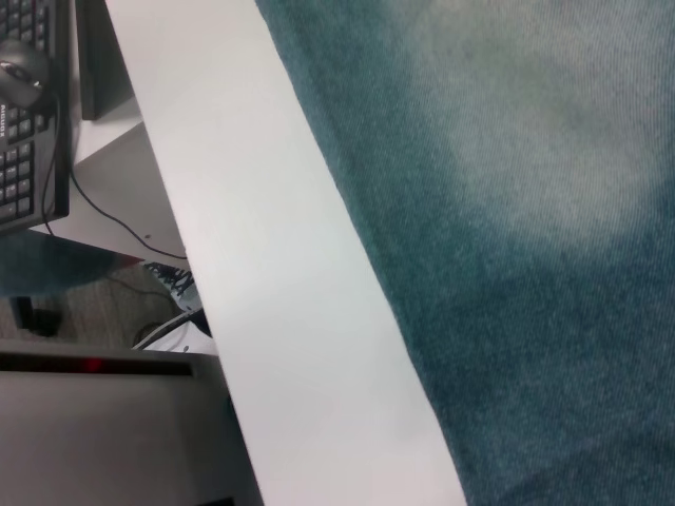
point (340,142) or the keyboard at (25,115) farther away - The keyboard at (25,115).
point (430,308) range from camera - 23 cm.
camera-to-point (432,105) distance - 25 cm.
point (657,83) camera range - 21 cm.
